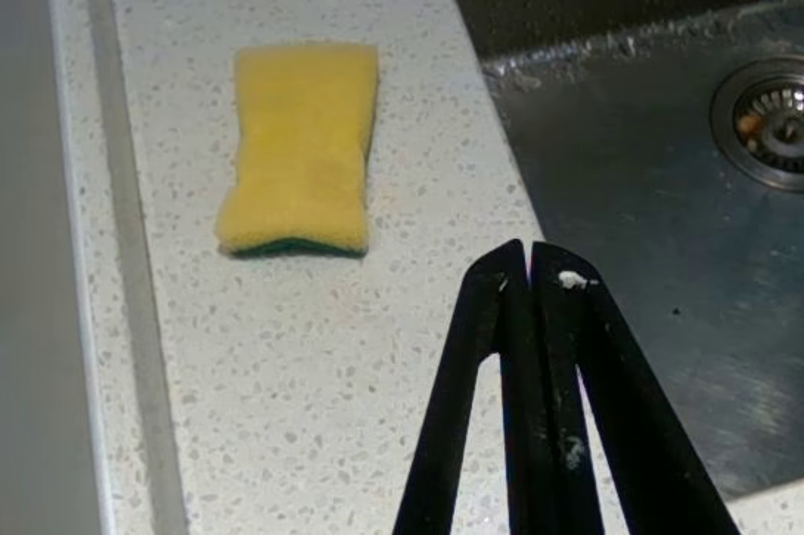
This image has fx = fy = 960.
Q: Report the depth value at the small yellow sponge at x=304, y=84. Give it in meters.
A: Around 0.389 m.
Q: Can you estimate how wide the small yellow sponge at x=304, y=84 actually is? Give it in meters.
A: Around 0.051 m.
